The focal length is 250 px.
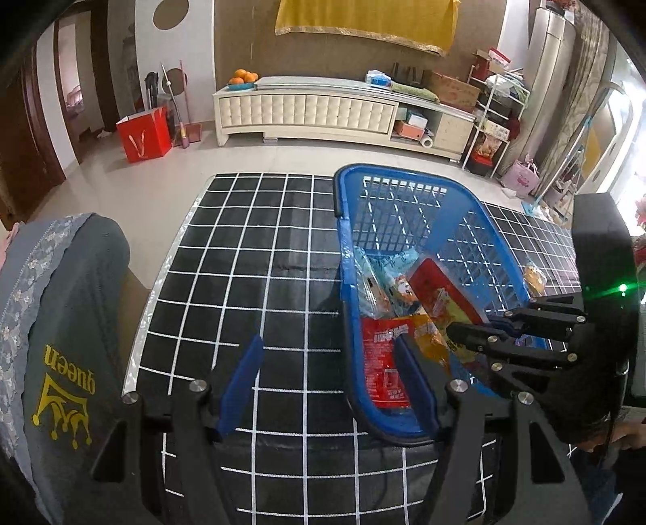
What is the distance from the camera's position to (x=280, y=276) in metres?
0.318

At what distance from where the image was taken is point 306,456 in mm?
192

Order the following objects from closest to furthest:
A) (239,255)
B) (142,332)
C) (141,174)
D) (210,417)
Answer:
1. (210,417)
2. (142,332)
3. (239,255)
4. (141,174)

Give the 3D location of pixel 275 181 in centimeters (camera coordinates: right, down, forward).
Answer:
(-9.7, -16.9, 44.4)

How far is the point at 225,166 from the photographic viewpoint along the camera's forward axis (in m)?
1.253

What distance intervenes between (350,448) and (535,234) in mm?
633

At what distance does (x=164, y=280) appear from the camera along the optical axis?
293mm

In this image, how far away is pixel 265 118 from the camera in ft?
4.275

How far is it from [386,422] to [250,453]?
164 millimetres

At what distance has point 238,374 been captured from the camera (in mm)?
85

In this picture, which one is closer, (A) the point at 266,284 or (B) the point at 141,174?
(A) the point at 266,284

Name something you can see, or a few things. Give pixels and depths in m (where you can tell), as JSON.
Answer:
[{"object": "white cabinet", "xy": [324, 113], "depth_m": 1.304}, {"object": "black grid mat", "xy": [249, 258], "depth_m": 0.331}, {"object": "grey cushion", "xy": [61, 324]}, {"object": "red pack", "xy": [384, 359], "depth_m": 0.225}, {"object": "blue plastic basket", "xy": [407, 174], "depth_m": 0.263}]

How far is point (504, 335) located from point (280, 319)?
23.1 cm

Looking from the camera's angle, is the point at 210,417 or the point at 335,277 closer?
the point at 210,417

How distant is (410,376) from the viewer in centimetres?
9.0

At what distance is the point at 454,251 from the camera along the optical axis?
295 mm

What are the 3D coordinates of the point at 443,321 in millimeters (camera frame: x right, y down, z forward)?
(99, 43, 192)

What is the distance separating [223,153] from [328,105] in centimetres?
72.2
